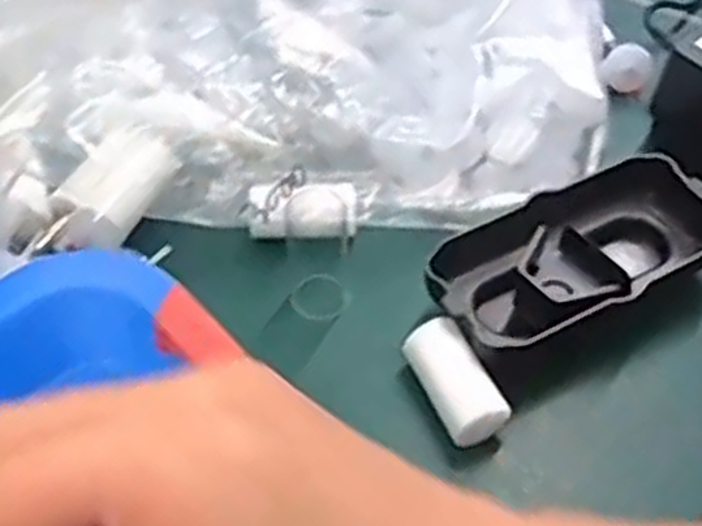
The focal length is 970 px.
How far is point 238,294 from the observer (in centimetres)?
36.1

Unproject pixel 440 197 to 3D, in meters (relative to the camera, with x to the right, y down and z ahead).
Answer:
(0.035, -0.025, 0.373)

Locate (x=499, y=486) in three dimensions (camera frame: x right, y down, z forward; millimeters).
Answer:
(49, 74, 319)

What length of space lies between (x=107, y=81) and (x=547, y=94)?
0.580 ft

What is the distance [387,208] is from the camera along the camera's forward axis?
36.8cm

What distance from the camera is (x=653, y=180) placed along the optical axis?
372 mm

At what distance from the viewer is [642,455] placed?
13.15 inches

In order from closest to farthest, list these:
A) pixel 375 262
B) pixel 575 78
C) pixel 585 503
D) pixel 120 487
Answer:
pixel 120 487 < pixel 585 503 < pixel 375 262 < pixel 575 78

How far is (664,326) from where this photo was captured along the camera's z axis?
0.360m

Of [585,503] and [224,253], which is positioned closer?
[585,503]

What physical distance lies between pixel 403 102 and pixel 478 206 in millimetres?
56

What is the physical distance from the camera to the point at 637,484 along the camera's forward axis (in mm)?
326

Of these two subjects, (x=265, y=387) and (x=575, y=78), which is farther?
(x=575, y=78)

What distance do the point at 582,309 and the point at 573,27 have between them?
0.540 ft

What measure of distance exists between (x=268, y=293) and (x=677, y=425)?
15.6cm

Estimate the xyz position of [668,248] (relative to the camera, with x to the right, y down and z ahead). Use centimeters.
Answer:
(12.3, -0.6, 37.2)

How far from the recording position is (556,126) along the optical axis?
0.402 m

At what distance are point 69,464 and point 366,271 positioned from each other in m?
0.211

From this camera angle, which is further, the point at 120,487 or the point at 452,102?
the point at 452,102

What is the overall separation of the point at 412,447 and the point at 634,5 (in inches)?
10.60

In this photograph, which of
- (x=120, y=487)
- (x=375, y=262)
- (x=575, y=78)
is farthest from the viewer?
(x=575, y=78)

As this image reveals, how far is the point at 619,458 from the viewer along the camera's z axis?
1.087 feet

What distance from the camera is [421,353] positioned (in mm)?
331
